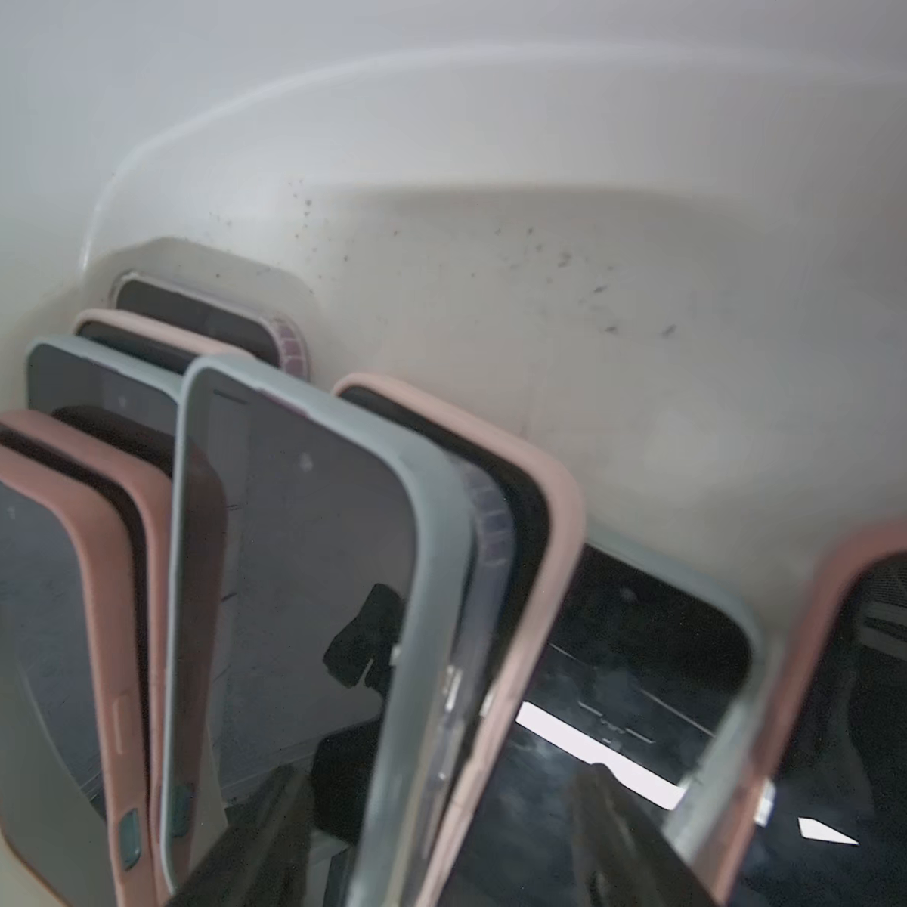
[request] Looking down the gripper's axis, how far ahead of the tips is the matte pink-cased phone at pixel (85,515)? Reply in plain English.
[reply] Along the tool axis, the matte pink-cased phone at pixel (85,515) sits beyond the tool tip by 3.1cm.
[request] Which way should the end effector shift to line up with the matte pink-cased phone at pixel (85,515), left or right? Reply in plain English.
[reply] To center on the matte pink-cased phone at pixel (85,515), the arm must translate left.
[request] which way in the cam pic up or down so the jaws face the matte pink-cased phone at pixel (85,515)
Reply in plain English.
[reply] To aim directly at the matte pink-cased phone at pixel (85,515), the end effector must shift, in its own camera frame, up.
